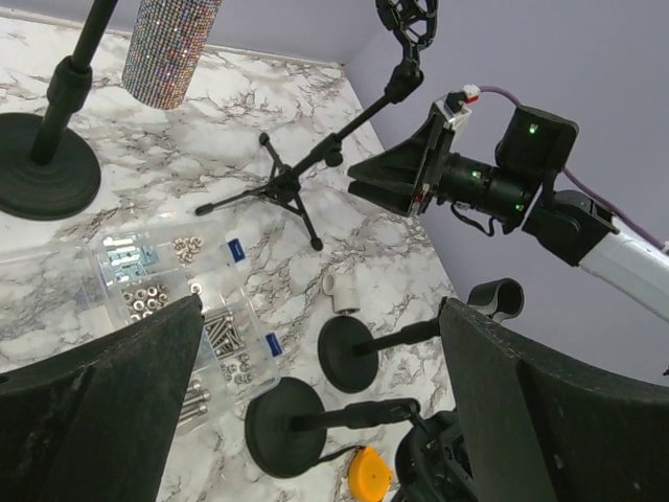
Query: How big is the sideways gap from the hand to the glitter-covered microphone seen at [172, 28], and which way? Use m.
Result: 0.087 m left to line up with the glitter-covered microphone seen at [172, 28].
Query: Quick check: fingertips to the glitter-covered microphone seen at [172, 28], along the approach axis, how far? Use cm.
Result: 16.5 cm from the fingertips.
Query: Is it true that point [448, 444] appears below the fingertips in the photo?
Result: Yes.
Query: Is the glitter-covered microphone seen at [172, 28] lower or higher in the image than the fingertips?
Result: In the image, the glitter-covered microphone seen at [172, 28] appears higher than the fingertips.
